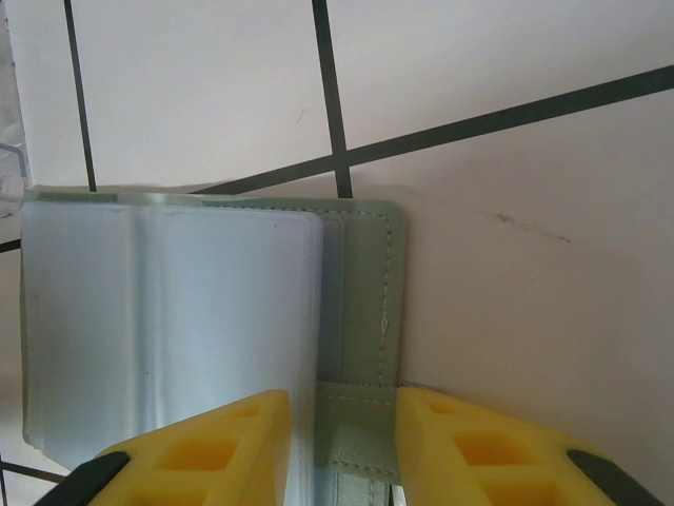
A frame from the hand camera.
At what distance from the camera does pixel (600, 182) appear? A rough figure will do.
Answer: around 76 mm
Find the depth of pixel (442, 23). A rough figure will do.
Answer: around 88 mm
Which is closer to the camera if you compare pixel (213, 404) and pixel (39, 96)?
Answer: pixel (213, 404)
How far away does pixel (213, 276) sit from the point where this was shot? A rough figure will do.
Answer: around 112 mm
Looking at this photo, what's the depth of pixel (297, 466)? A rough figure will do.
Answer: around 101 mm
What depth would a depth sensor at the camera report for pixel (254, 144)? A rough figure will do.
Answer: around 113 mm
